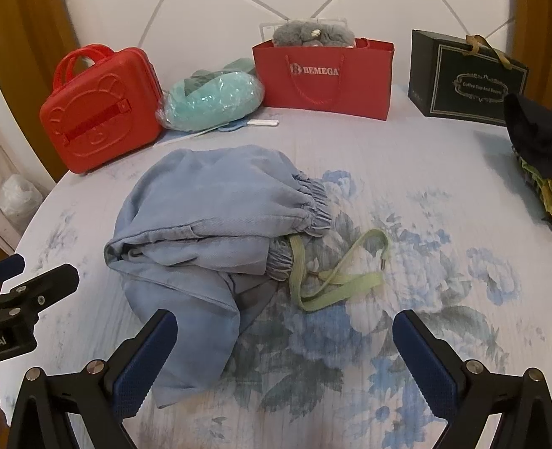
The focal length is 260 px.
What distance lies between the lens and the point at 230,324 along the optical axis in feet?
0.679

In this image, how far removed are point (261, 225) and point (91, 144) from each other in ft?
1.708

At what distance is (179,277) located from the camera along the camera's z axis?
0.684 ft

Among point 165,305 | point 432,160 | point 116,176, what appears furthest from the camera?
point 116,176

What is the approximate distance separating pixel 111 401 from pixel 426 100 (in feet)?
2.033

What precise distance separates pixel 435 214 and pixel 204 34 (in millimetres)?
777

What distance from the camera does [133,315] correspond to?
0.264 meters

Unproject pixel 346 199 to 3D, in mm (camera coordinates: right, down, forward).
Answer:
(93, -34, 331)

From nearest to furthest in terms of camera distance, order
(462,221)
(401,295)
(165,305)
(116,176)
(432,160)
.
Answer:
(165,305) → (401,295) → (462,221) → (432,160) → (116,176)

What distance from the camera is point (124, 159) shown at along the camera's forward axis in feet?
1.708

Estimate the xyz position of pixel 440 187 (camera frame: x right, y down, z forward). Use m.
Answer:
(0.242, -0.057, 0.323)

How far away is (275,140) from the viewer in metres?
0.447

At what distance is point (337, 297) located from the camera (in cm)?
23.9

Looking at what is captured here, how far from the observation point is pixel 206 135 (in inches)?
19.81

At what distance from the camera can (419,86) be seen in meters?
0.445

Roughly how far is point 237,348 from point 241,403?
55 millimetres

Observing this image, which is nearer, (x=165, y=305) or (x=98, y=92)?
(x=165, y=305)

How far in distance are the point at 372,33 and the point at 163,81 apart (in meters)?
0.685

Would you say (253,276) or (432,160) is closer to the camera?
(253,276)

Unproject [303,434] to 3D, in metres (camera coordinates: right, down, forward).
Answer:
(0.022, 0.181, 0.166)

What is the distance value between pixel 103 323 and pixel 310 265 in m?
0.276

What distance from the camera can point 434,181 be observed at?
0.332 metres

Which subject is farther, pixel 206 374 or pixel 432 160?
pixel 432 160
